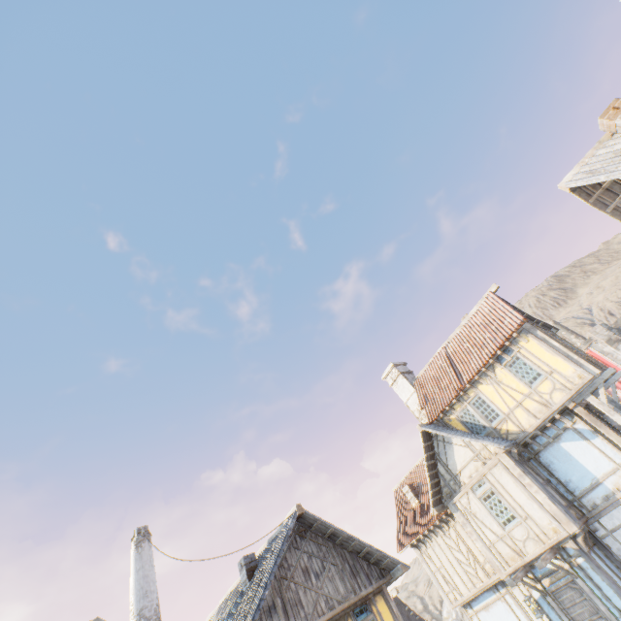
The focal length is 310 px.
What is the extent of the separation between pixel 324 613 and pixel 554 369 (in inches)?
473

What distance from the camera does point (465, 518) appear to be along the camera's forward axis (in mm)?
13922

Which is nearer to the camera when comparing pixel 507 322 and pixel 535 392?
pixel 535 392

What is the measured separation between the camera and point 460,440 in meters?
14.6

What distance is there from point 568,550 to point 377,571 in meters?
6.88

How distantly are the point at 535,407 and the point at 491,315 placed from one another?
471cm

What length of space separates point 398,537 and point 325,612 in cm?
1035

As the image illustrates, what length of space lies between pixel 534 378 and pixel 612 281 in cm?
8768

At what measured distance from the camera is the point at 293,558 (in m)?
10.3

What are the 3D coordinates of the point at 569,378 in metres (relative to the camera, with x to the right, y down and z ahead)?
(10.08, 2.67, 12.10)

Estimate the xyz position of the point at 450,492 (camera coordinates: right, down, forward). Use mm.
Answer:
(6678, 8665, 14789)

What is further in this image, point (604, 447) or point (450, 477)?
point (450, 477)

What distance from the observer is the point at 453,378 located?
611 inches

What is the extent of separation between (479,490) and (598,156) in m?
13.1

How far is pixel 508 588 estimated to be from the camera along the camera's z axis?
13.9m

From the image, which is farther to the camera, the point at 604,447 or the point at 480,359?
the point at 480,359

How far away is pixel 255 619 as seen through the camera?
26.4 feet

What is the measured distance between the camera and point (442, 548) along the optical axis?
624 inches

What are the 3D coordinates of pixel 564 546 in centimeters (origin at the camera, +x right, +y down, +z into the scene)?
(923, 859, 1129)

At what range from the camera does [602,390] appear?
38.3 ft

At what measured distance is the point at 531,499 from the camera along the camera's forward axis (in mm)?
12000
